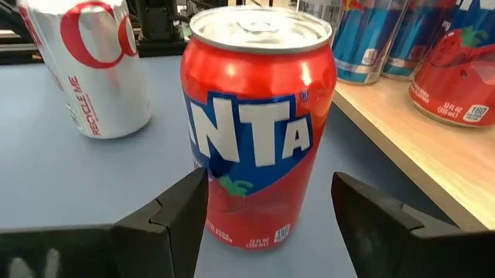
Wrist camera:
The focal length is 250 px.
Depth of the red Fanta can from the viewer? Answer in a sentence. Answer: Judging by eye, the red Fanta can is 92 millimetres from the camera.
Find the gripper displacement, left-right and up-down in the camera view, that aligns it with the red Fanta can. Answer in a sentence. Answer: Pointing the fingers straight at the red Fanta can calls for a shift of 7 millimetres to the left and 29 millimetres up.
